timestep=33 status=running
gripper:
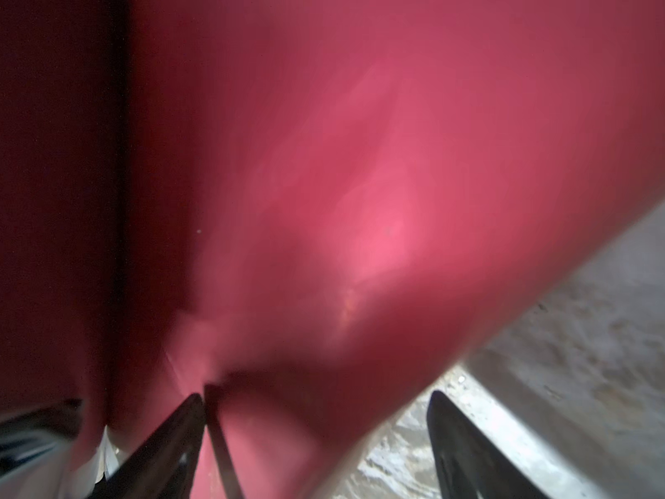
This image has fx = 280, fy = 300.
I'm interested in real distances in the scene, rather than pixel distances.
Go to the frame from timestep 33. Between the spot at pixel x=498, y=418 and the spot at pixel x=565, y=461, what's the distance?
1.9 cm

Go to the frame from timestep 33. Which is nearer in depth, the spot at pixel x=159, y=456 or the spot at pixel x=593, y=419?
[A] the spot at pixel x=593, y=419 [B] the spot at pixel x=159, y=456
B

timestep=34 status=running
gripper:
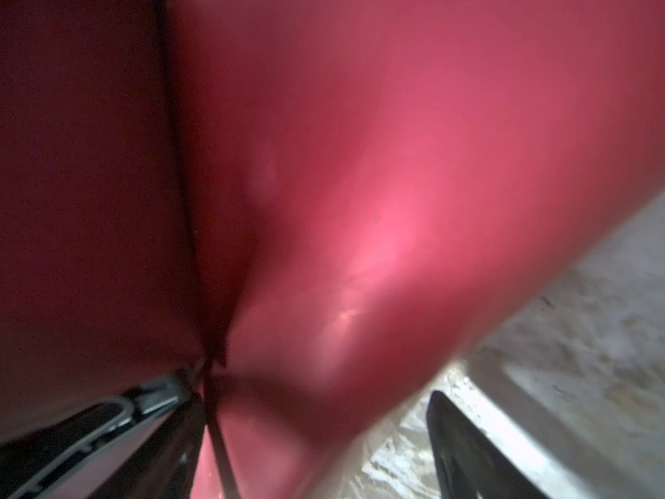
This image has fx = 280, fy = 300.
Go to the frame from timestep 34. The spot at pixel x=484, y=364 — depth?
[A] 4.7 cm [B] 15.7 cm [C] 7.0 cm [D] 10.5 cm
D

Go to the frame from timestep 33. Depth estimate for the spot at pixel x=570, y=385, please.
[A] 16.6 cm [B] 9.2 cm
B

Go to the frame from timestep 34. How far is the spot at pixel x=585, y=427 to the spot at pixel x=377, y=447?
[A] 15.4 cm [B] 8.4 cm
B

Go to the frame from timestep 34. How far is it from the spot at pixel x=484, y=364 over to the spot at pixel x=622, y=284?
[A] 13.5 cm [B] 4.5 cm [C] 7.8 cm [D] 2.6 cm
B

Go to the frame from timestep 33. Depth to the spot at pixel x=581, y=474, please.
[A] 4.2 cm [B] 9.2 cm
B

